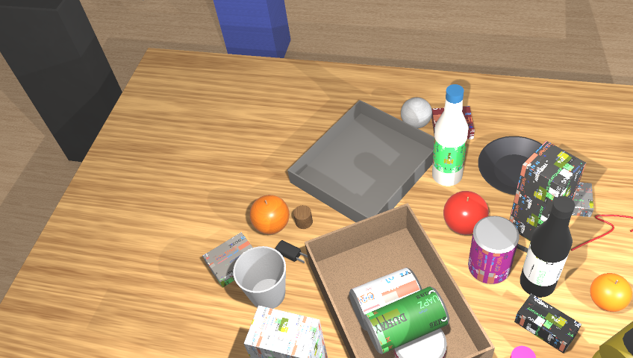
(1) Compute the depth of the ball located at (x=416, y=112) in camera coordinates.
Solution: The camera is 1.315 metres from the ball located at (x=416, y=112).
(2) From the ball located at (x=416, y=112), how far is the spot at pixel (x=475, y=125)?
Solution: ~0.136 metres
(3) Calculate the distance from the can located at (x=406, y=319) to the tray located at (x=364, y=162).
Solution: The distance is about 0.417 metres.
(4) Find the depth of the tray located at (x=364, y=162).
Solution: The depth is 1.316 metres.
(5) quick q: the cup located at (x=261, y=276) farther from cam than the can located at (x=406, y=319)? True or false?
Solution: true
